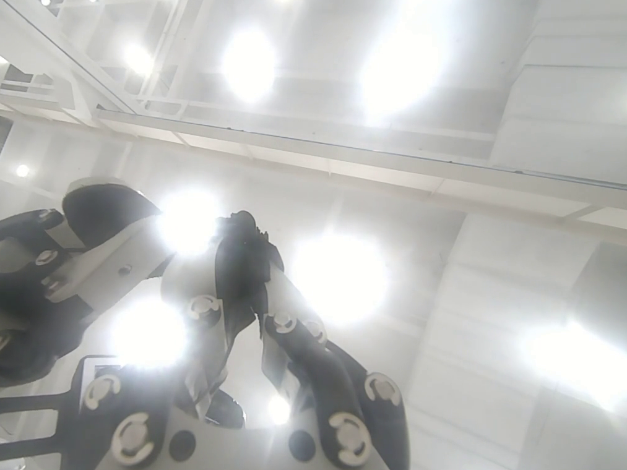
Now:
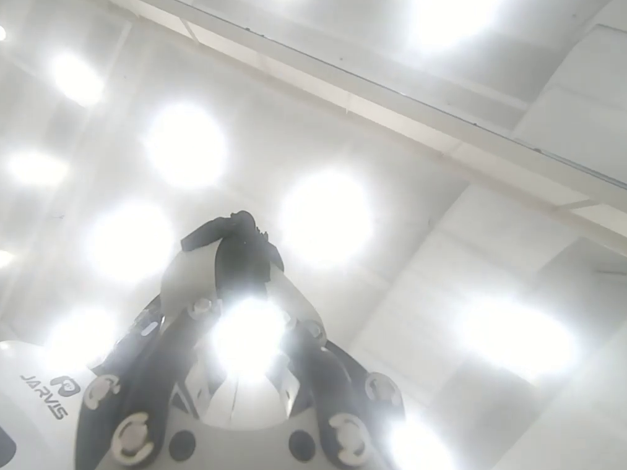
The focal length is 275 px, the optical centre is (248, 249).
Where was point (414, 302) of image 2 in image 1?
[454, 344]
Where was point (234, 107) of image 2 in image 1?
[229, 189]
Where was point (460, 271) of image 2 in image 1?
[491, 301]
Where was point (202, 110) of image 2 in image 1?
[200, 197]
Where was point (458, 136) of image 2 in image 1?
[439, 175]
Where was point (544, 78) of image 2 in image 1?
[498, 113]
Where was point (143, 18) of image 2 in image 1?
[141, 137]
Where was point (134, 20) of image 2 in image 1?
[134, 139]
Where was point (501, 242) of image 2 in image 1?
[521, 262]
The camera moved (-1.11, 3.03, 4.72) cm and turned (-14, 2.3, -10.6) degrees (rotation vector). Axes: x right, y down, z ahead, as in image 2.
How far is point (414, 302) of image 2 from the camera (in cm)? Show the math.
Same point in image 1: (454, 344)
Lens distortion: small
With the camera's turn undone = (454, 344) rotated by (14, -2.3, 10.6) degrees = (412, 304)
Parallax in x = 412 - 414 = -2 px, too small to triangulate
Estimated depth ≈ 571.9 cm
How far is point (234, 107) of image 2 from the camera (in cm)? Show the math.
Same point in image 1: (229, 189)
Lens distortion: small
With the camera's turn undone = (229, 189) rotated by (14, -2.3, 10.6) degrees = (235, 109)
Parallax in y = 109 - 107 = 2 px, too small to triangulate
Estimated depth ≈ 635.1 cm
